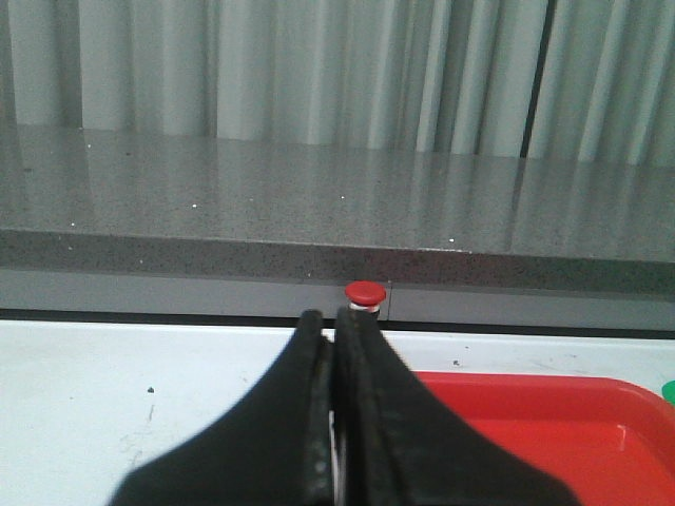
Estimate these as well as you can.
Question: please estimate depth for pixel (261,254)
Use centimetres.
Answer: 52.5 cm

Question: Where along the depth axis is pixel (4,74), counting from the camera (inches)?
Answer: 40.1 in

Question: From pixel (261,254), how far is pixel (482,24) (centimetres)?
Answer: 69.7 cm

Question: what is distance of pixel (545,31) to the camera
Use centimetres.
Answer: 105.5 cm

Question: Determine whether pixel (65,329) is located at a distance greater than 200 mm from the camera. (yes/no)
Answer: yes

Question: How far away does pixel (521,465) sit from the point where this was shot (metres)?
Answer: 0.064 m

